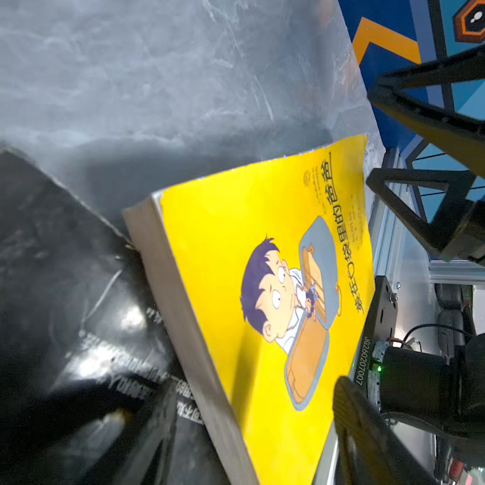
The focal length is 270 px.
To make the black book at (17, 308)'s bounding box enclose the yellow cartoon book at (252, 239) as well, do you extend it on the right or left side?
right
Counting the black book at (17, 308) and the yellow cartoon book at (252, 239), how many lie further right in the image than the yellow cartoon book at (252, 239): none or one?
none
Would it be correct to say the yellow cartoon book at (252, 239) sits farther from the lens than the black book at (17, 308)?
yes
